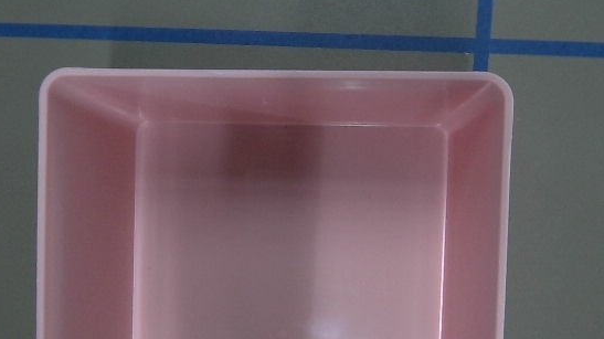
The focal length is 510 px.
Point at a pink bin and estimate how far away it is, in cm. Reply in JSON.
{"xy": [272, 246], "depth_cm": 36.6}
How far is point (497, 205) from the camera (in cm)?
26.4
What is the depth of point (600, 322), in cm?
35.5
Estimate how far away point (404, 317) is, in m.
0.361
